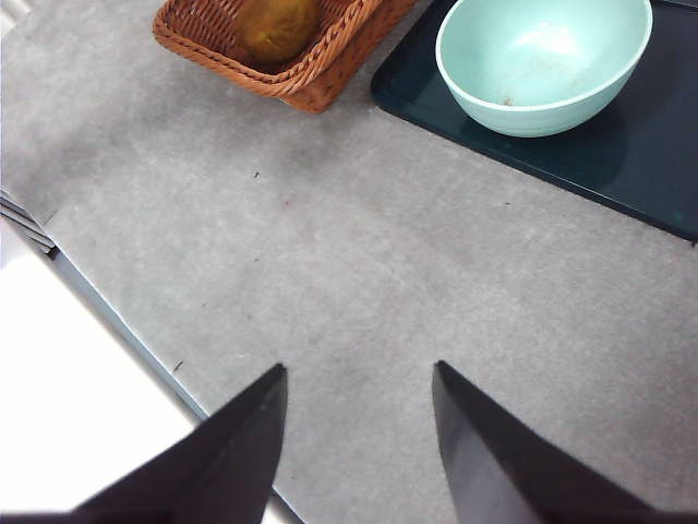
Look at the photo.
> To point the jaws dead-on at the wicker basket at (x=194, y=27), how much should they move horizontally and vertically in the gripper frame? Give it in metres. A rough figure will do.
left: 0.15 metres, then up: 0.11 metres
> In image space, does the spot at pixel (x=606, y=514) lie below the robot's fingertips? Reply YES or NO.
YES
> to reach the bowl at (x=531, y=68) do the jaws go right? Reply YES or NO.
YES
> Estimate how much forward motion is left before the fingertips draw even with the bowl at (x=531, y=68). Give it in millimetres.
269 millimetres
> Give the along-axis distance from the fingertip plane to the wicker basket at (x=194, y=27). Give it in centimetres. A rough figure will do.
39 centimetres
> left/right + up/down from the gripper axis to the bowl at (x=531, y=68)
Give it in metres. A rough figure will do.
right: 0.12 metres, then up: 0.07 metres
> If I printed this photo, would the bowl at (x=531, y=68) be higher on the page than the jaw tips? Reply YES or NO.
YES
